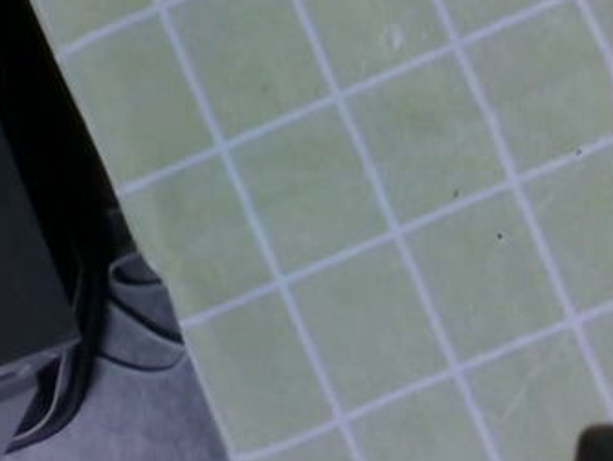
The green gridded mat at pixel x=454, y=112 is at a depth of 35 cm.
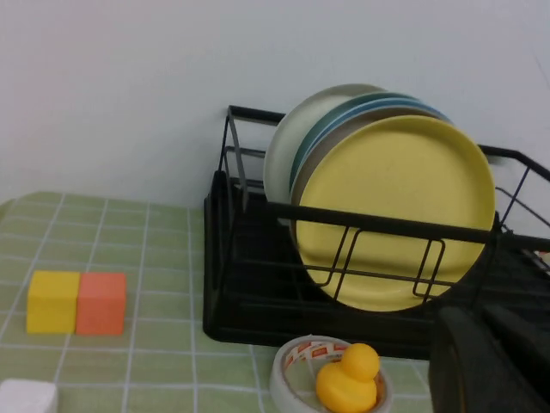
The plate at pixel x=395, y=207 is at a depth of 53 cm.
